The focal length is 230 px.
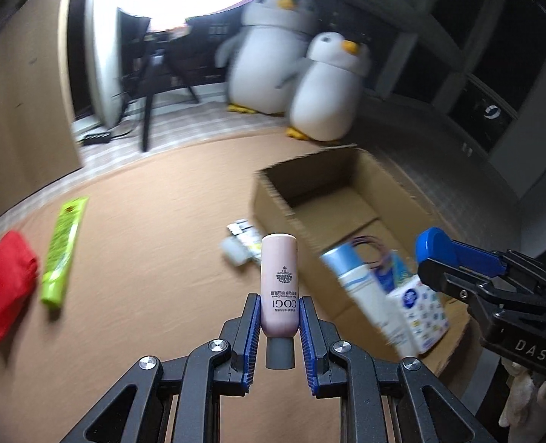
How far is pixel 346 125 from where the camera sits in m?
0.381

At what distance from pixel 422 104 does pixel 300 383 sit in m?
1.409

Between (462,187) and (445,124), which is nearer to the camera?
(462,187)

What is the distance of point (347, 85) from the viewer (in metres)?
0.315

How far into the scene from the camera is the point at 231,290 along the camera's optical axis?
8.59 inches

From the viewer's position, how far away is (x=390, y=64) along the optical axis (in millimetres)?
657

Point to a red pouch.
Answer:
(3, 280)

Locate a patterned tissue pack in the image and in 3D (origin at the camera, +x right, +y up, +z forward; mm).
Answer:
(422,315), at (152, -93, 187)

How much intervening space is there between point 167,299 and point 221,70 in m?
0.477

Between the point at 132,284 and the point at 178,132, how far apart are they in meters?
0.278

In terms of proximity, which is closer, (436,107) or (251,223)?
(251,223)

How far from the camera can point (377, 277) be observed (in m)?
0.234

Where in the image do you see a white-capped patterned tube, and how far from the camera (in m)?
[240,243], 0.239 m

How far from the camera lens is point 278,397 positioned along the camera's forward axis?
162mm

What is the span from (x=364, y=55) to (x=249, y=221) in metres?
0.322

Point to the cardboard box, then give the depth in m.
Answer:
(278, 206), 0.210 m

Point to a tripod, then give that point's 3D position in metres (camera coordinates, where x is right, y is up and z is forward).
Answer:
(146,93), at (-0.199, 0.207, 0.287)

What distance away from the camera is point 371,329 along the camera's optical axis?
6.21 inches

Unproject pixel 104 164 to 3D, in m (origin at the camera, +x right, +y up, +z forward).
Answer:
(-0.270, 0.097, 0.293)

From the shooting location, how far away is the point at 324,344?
0.252 feet

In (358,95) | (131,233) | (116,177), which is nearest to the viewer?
(131,233)

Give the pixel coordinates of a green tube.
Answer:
(62, 247)

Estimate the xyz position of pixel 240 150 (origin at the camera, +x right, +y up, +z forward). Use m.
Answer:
(-0.051, 0.113, 0.353)
